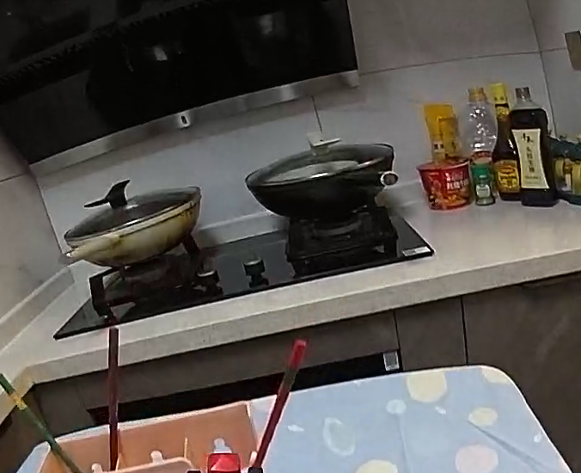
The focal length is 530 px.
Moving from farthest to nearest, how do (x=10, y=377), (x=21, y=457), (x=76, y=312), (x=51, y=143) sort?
(x=51, y=143) > (x=76, y=312) > (x=10, y=377) > (x=21, y=457)

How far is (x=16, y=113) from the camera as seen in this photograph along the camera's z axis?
46.86 inches

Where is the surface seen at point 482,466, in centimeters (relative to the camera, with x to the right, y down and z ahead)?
(20.0, 22.0, 47.7)

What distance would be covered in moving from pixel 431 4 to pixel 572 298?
84.6 cm

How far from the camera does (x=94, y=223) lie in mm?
1087

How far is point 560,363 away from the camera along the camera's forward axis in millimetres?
892

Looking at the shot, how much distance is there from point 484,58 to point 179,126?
824mm

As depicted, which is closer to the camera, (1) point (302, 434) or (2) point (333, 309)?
(1) point (302, 434)

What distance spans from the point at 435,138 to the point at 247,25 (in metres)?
0.544

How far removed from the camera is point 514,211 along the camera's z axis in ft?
3.667

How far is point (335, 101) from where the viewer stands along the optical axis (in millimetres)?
1357

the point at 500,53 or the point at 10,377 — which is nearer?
the point at 10,377

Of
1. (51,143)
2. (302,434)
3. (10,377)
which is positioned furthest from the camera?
(51,143)

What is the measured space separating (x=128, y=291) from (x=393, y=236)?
1.872 ft

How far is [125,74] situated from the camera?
119.5 cm

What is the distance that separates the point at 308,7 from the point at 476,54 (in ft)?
1.610

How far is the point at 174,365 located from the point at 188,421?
0.482m

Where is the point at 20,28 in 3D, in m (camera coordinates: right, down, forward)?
(-0.537, -0.467, 0.959)

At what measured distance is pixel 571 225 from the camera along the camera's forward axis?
95.3 centimetres

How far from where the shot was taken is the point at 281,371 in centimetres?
89.3

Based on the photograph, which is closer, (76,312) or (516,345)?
(516,345)

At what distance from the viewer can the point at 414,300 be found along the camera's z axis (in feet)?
2.795

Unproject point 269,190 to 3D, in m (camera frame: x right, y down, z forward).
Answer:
(-0.041, -0.092, 1.065)
